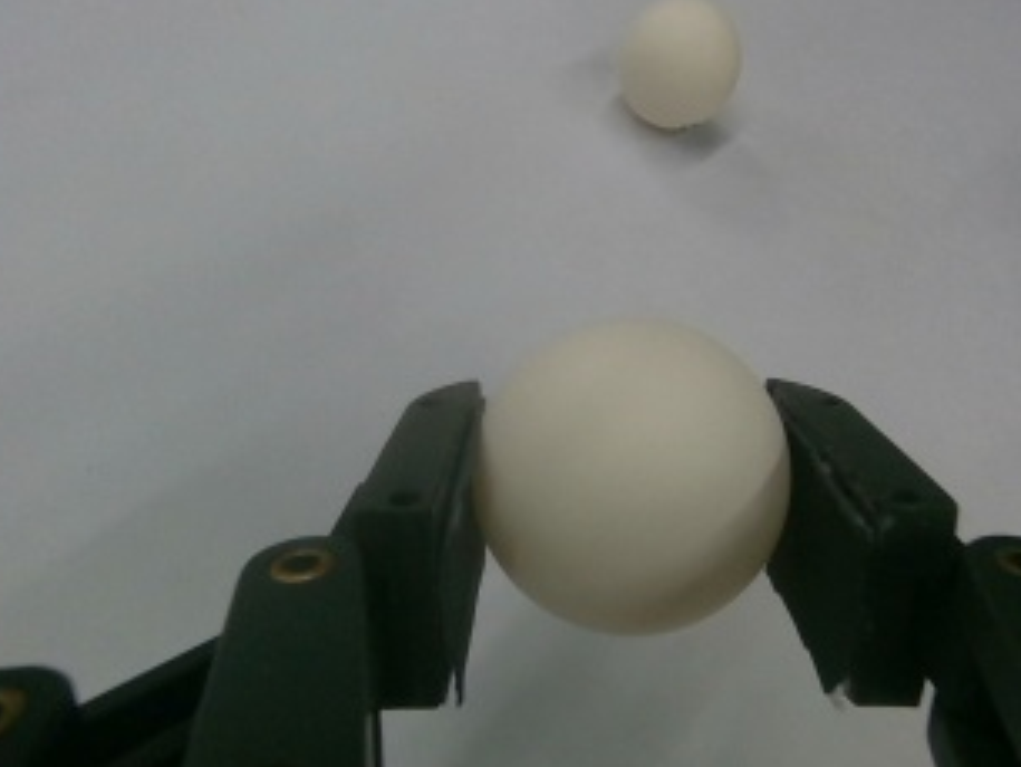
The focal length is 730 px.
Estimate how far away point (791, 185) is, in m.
0.247
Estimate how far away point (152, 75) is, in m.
0.219
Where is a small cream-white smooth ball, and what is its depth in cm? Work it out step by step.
Location: (684, 38)
Edge pixels: (620, 61), (738, 61)
Apparent span = 738 - 620 = 118 px
Physical span ≈ 3.6 cm
Distance = focal length × physical span / apparent span = 730 × 3.6 / 118 = 22.3 cm
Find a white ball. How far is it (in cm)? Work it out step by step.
Location: (634, 450)
Edge pixels: (477, 477), (788, 477)
Apparent span = 788 - 477 = 311 px
Physical span ≈ 3.3 cm
Distance = focal length × physical span / apparent span = 730 × 3.3 / 311 = 7.7 cm
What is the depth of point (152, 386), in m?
0.168
